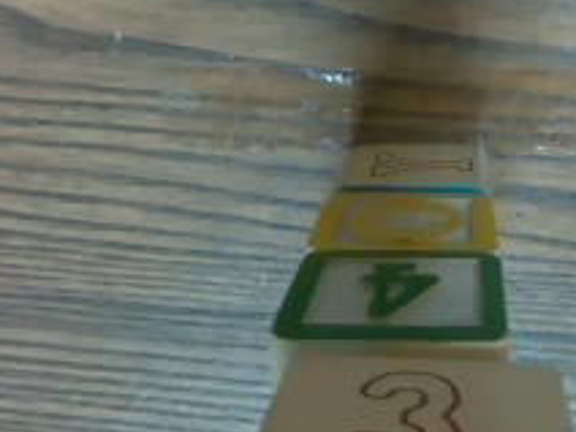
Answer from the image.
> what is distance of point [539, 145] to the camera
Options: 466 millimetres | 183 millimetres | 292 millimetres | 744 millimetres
183 millimetres
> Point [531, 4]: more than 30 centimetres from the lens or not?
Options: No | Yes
No
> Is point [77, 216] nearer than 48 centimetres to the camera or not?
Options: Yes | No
Yes
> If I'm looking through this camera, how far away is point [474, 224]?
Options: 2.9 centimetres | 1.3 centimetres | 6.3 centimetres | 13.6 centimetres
13.6 centimetres
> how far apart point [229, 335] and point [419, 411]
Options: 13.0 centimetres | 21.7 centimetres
13.0 centimetres
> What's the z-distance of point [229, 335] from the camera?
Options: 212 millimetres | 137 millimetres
212 millimetres
